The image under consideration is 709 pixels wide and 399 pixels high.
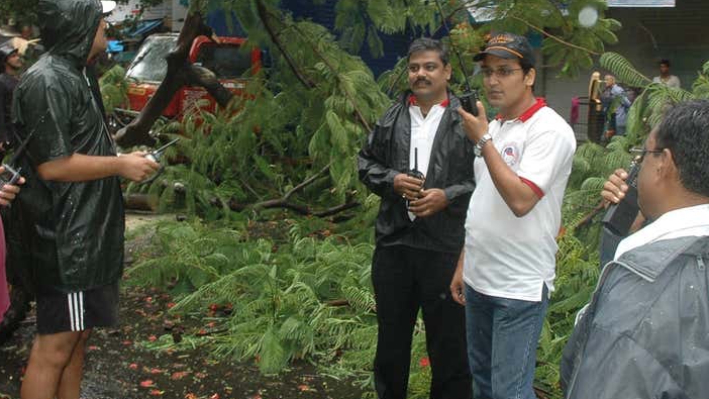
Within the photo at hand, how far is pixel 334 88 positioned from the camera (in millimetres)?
7075

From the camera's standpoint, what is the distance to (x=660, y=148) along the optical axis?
2136 mm

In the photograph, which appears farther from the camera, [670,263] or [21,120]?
[21,120]

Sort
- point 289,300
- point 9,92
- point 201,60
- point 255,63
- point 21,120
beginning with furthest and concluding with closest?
point 201,60 > point 255,63 > point 9,92 > point 289,300 > point 21,120

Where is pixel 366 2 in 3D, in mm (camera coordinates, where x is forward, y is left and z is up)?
(6966, -94, 1618)

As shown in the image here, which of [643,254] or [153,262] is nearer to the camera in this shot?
[643,254]

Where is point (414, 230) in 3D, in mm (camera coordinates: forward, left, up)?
(4043, -283, -148)

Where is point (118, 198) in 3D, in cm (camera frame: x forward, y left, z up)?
(377, 106, 0)

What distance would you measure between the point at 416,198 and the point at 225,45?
8.26 m

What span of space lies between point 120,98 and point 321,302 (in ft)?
16.2

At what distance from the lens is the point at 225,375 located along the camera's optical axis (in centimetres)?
522

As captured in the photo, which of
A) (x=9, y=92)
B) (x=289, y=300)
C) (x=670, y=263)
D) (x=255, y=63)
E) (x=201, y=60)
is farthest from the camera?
(x=201, y=60)

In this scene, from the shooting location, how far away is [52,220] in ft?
11.8

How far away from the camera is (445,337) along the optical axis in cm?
404

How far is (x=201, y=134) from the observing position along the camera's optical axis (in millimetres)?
8483

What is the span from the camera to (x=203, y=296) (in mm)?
6313

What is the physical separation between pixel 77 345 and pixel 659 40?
54.8 ft

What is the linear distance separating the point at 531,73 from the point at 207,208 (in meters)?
5.32

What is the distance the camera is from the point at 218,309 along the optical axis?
630cm

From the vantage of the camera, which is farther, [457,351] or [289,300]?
[289,300]

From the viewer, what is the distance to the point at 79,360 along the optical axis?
3.94 m

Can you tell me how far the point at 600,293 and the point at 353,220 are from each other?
5490 mm

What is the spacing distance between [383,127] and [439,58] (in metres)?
0.45
